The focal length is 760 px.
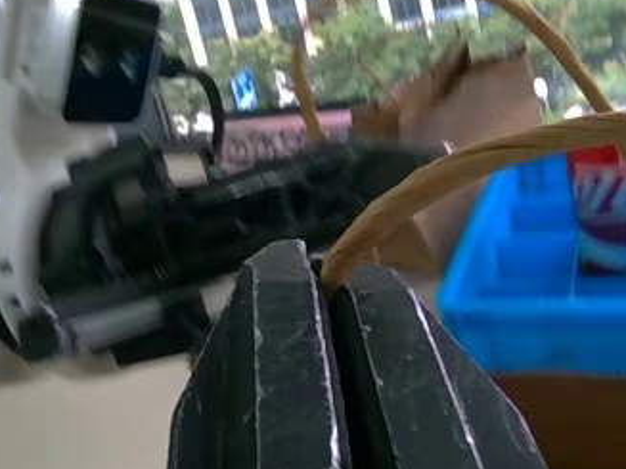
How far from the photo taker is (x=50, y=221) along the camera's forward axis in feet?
0.71

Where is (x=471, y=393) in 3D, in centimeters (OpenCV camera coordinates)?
(1.4, 1.4, 7.0)

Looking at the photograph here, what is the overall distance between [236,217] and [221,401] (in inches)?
5.24

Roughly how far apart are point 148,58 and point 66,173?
1.68 inches

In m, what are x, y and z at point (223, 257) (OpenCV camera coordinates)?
(-0.024, 0.006, 0.200)

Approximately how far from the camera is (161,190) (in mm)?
204

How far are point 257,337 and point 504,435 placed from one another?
24 mm

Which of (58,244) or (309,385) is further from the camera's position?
(58,244)

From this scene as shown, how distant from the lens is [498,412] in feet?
0.23

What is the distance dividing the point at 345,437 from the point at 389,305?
0.02 m

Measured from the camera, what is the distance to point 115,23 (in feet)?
0.68

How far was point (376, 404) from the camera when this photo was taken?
68mm

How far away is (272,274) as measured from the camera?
8.4 cm

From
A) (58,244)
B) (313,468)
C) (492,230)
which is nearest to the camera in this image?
(313,468)

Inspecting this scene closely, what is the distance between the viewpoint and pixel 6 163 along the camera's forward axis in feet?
0.71

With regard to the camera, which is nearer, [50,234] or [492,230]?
[50,234]

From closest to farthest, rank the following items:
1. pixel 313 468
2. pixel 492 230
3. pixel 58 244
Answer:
pixel 313 468 < pixel 58 244 < pixel 492 230

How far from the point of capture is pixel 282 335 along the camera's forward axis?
2.89 inches

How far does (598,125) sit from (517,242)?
0.41 m

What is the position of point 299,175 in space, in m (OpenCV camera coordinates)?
(-0.004, -0.016, 0.203)

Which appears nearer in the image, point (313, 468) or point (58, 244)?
point (313, 468)

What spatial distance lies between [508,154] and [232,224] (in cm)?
11.3

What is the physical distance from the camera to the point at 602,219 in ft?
1.51
